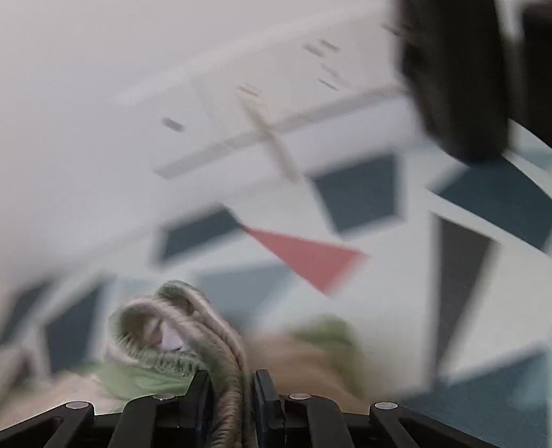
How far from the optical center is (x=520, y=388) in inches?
7.33

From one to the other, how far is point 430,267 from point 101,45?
35.9 cm

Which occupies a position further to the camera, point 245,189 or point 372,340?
point 245,189

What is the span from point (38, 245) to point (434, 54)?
0.512 m

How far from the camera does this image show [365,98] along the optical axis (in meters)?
0.399

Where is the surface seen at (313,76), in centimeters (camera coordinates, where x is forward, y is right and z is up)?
(38.3, 4.0, 14.9)

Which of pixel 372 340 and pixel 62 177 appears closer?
pixel 372 340

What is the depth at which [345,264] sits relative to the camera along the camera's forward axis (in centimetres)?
31.4

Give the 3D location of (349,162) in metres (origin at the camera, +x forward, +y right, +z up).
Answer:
(0.431, 0.081, 0.069)

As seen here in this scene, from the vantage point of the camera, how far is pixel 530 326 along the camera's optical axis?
21.4 cm

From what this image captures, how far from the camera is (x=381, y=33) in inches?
14.20

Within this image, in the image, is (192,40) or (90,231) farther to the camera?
(90,231)

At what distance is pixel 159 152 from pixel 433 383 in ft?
1.128

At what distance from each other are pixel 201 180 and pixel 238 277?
0.142 meters

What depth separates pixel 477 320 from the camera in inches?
9.18

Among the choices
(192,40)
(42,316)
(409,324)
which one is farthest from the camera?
(42,316)

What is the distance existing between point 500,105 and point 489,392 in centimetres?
25.9

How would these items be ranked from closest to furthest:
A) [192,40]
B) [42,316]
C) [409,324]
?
[409,324]
[192,40]
[42,316]

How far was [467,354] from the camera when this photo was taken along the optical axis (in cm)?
21.8

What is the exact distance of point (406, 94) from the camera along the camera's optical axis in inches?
15.73

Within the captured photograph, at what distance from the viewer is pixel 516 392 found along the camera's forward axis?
18.5 cm

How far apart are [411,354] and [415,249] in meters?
0.095

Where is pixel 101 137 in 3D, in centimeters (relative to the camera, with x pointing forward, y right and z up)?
(39.6, -18.5, 9.9)
